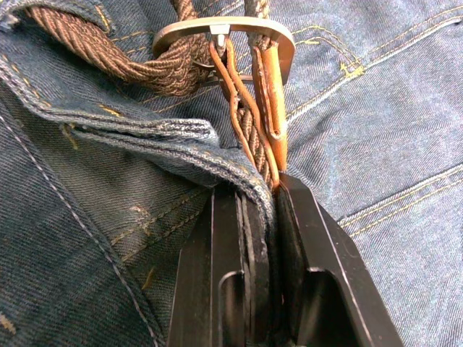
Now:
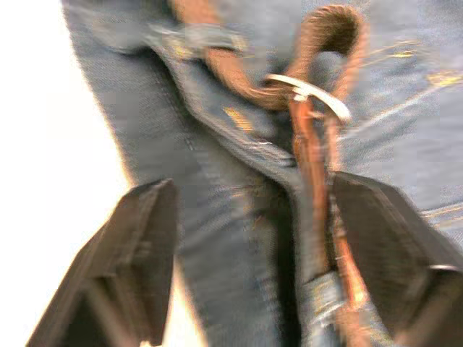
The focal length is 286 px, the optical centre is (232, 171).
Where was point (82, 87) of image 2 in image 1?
out of view
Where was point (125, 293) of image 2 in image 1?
on the gripper
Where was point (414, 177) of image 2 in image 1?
[337, 179]
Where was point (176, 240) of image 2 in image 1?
on the gripper
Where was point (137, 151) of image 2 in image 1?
out of view
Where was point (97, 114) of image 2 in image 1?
out of view
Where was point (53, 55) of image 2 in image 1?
out of view
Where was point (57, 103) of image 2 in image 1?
out of view
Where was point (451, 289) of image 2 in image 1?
on the gripper
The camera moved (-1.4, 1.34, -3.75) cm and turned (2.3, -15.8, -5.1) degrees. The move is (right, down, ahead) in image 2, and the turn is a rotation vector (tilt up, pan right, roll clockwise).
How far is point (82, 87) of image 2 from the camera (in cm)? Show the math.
Match in image 1: out of view, so can't triangulate
Depth ≈ 16.9 cm
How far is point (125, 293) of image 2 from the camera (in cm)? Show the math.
Match in image 1: it moves with the camera, so can't triangulate
Depth ≈ 6.0 cm
